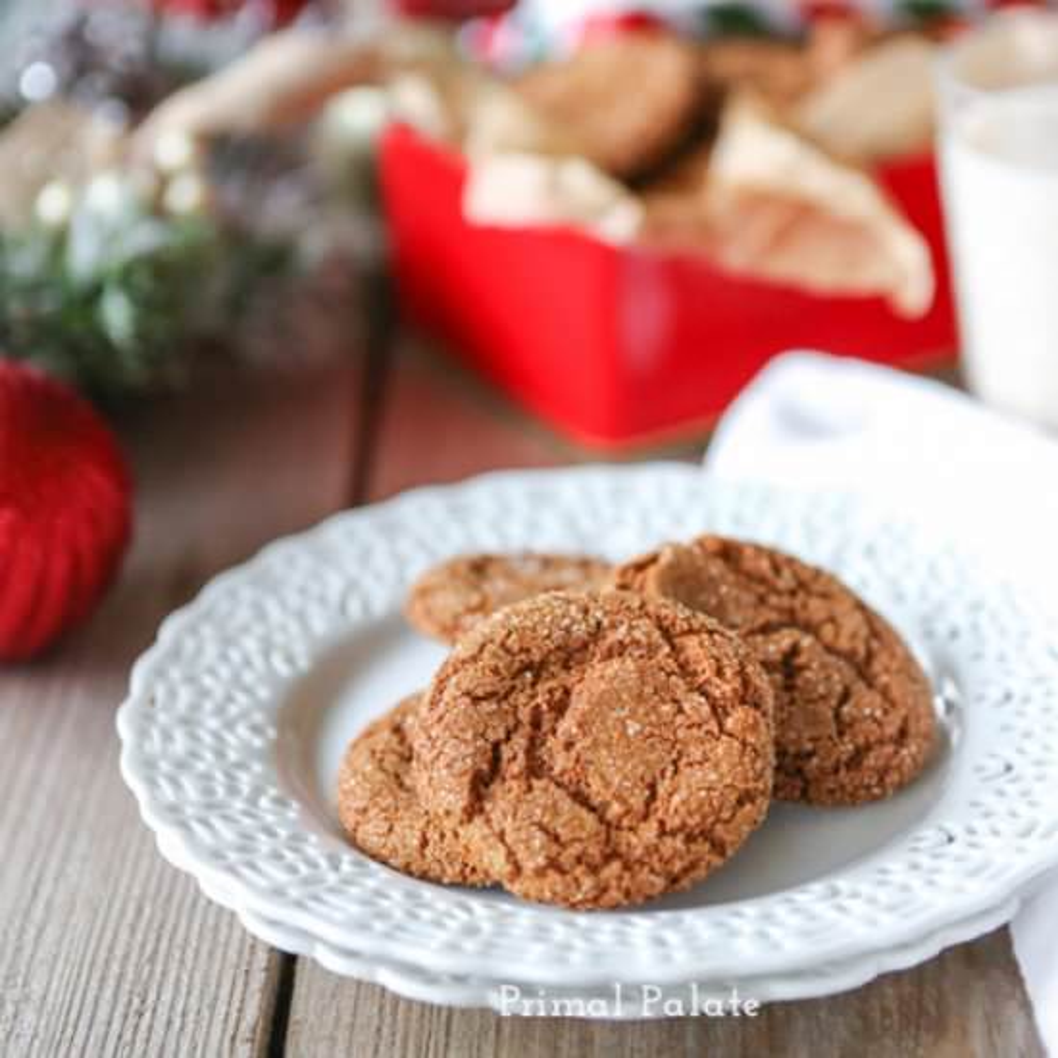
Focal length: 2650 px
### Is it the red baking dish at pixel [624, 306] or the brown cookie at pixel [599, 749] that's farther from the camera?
red baking dish

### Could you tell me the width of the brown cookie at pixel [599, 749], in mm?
72

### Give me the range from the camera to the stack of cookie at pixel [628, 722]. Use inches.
21.3

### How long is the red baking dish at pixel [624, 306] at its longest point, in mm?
168

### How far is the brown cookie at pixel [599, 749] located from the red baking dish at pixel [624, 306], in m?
0.248

